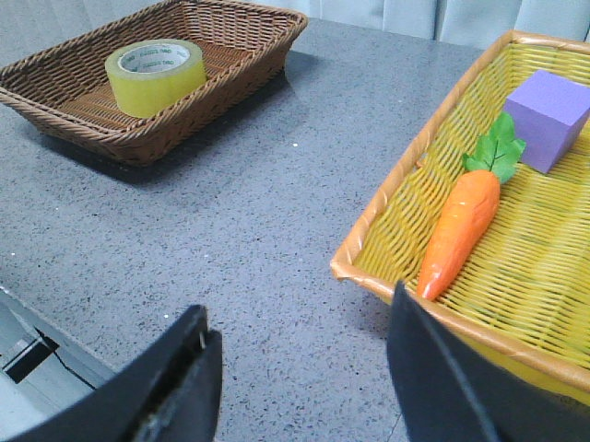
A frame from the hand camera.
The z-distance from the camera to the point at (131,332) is 13.1in.
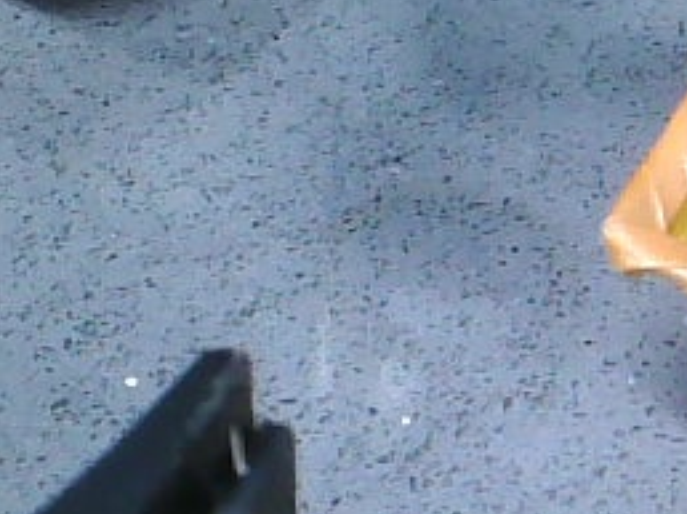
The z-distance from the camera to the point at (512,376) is 13.5in.
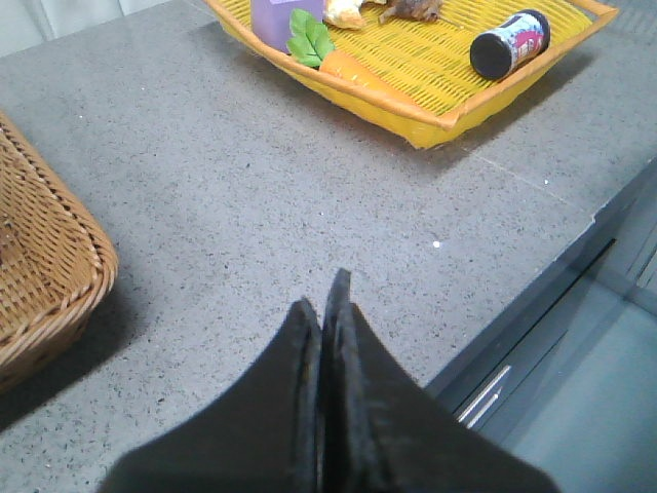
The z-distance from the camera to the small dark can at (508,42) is 18.9in.
